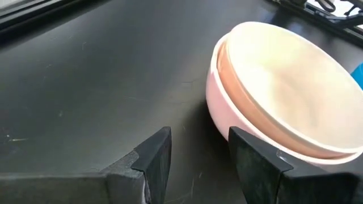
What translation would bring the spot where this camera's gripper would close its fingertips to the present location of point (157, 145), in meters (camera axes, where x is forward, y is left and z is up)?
(-0.031, 0.021, 0.001)

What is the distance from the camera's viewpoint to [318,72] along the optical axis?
0.237 meters

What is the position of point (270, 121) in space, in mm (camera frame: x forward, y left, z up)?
(152, -72, -15)

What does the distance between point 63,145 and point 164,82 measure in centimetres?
15.0

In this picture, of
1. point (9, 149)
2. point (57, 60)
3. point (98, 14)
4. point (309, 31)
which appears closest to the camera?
point (9, 149)

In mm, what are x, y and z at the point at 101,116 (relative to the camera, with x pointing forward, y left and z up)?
(229, 102, -15)

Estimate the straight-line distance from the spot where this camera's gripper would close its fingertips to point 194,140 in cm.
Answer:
13.4

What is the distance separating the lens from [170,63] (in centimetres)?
29.7

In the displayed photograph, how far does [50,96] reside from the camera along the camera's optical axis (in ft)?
0.748

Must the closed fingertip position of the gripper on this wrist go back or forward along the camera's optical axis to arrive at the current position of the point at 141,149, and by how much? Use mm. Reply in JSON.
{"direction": "back", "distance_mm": 34}

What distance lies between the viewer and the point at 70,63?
26.0 cm

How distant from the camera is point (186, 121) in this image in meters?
0.252

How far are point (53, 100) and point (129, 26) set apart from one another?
0.603 feet

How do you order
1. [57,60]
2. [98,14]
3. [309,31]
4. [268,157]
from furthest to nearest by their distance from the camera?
[309,31]
[98,14]
[57,60]
[268,157]

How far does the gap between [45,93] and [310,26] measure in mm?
614

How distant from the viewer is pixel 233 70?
0.168 metres

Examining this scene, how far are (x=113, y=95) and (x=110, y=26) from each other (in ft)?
0.483

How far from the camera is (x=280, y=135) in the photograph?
0.502ft

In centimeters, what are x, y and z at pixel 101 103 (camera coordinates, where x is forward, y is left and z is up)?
(23.8, 10.6, 0.1)

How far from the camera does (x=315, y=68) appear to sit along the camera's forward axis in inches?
9.41

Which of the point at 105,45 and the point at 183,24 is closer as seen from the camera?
the point at 105,45

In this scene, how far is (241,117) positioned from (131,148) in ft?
0.434

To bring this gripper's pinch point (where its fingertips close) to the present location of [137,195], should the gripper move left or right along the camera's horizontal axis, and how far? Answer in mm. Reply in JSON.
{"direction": "left", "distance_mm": 23}

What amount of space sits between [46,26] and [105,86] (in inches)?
6.00

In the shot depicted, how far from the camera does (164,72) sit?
0.284 metres

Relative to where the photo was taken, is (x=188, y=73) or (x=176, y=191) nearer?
(x=176, y=191)

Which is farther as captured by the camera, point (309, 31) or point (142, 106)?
point (309, 31)
